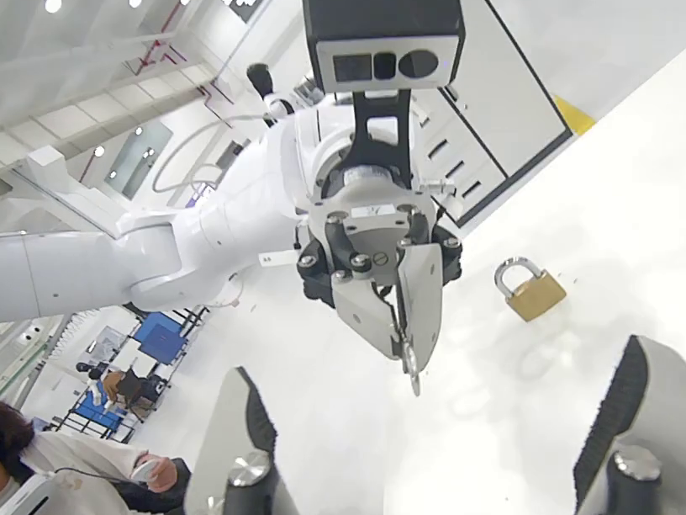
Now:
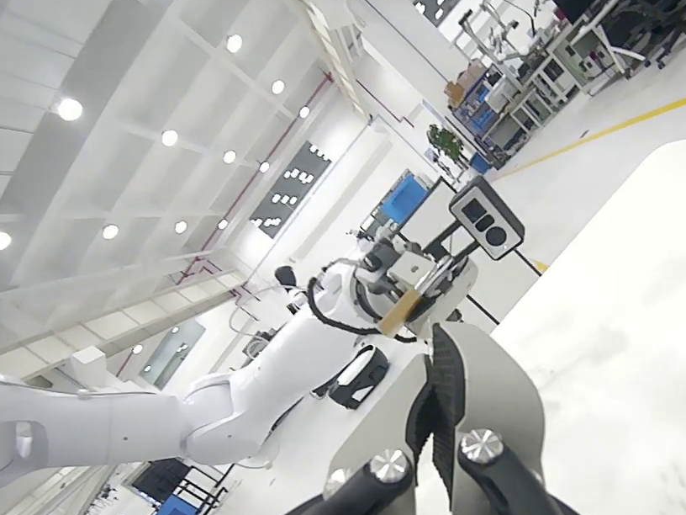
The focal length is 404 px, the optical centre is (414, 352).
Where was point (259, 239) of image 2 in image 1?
[230, 22]
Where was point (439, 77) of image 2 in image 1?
out of view
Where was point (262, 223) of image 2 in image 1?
[234, 1]
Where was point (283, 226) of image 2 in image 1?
[259, 8]
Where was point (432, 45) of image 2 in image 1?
out of view
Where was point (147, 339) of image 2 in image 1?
[108, 140]
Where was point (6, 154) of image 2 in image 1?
out of view
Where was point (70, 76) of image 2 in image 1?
out of view
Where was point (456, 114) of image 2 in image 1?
out of view
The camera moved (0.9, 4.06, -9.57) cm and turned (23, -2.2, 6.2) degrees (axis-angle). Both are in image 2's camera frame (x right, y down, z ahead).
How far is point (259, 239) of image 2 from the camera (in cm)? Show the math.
Match in image 1: (230, 22)
Lens distortion: too large to triangulate
Estimated depth ≈ 655.8 cm
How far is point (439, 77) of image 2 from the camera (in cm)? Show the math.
Match in image 1: out of view, so can't triangulate
Estimated depth ≈ 548.1 cm
